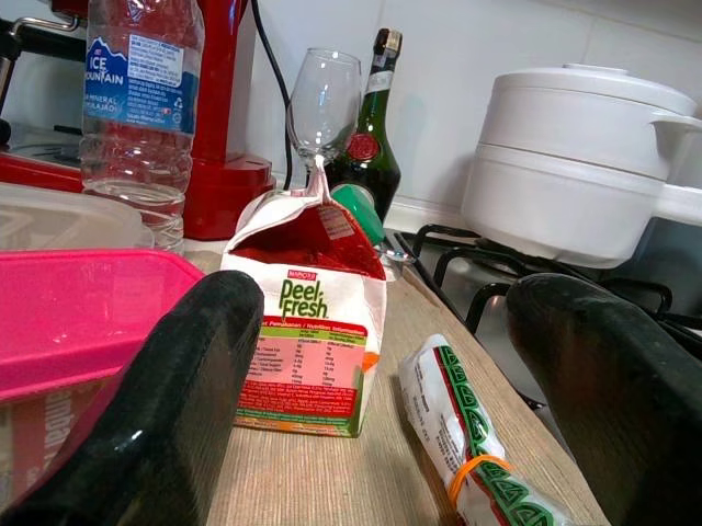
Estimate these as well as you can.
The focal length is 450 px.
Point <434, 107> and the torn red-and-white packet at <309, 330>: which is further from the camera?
point <434, 107>
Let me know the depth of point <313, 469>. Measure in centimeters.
15.7 cm
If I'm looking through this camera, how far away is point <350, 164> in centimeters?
49.5 cm
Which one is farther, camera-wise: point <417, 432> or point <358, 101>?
point <358, 101>
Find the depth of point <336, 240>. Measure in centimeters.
16.7 cm
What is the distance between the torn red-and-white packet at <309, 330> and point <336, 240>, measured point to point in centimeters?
3.5 cm
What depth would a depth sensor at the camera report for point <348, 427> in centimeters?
17.4 cm
